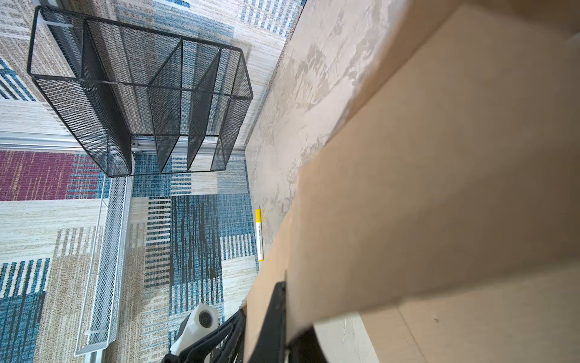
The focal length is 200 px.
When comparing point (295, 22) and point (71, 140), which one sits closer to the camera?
point (295, 22)

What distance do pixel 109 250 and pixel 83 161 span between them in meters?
0.274

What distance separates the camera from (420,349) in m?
0.194

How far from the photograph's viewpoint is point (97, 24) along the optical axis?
33.1cm

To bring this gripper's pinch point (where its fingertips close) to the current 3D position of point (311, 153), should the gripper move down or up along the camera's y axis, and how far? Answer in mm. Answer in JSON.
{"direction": "up", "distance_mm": 94}

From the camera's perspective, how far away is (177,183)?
69.8 cm

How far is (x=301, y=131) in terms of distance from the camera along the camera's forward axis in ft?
1.275

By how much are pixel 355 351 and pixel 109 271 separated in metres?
0.604

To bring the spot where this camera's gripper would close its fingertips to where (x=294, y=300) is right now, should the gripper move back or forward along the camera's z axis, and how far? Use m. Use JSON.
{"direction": "back", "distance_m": 0.017}

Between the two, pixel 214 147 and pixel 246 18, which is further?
pixel 214 147

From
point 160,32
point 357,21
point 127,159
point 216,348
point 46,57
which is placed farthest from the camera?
point 127,159

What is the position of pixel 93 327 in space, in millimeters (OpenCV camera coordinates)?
(-451, 322, 474)

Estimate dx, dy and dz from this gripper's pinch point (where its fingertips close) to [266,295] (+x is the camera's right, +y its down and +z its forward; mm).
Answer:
(-13, 16, 31)

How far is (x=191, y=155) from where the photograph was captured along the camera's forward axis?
0.611 m

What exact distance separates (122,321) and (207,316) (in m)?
0.432

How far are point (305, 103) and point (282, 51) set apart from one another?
175mm

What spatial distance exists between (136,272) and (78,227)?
19.0cm

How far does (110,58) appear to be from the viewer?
40.8 centimetres

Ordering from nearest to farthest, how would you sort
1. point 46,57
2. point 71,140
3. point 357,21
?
1. point 357,21
2. point 46,57
3. point 71,140

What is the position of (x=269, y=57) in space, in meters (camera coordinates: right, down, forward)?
(-0.040, -0.272, 0.488)

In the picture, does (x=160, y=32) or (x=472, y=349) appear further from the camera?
(x=160, y=32)

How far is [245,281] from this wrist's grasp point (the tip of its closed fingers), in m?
0.645

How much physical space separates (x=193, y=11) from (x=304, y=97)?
0.262 meters

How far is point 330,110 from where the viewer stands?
1.020 ft

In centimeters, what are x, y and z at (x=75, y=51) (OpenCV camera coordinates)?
(-37.7, -21.3, 36.2)

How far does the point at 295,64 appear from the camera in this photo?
1.333 feet

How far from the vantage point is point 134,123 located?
1.872ft
